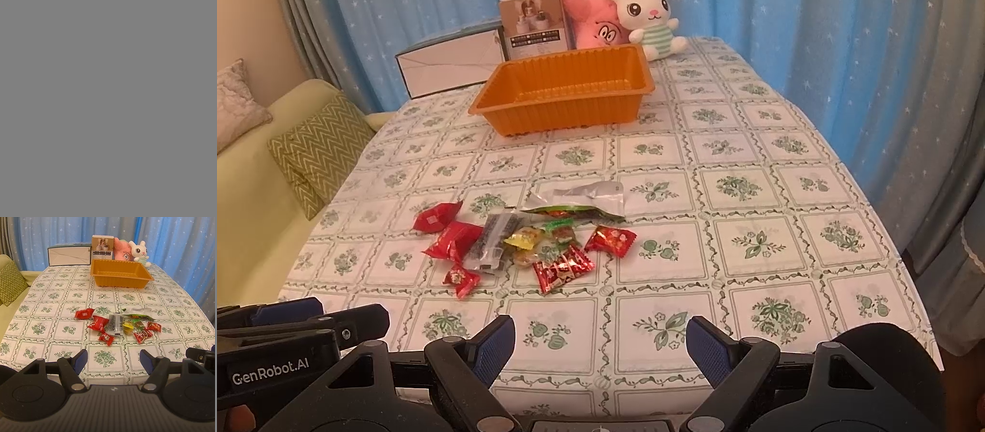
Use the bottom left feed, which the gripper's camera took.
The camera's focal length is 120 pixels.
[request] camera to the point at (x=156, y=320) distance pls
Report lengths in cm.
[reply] Close to 39.7 cm.
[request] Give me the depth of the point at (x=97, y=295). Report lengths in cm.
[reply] Somewhere near 47.3 cm.
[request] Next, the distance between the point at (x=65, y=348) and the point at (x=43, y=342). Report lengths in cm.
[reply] Somewhere around 7.2 cm.
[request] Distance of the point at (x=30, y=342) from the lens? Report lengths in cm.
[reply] The point at (x=30, y=342) sits about 30.0 cm away.
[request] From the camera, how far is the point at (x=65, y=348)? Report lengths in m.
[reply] Looks like 0.304 m.
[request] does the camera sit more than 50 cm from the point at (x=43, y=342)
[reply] nope
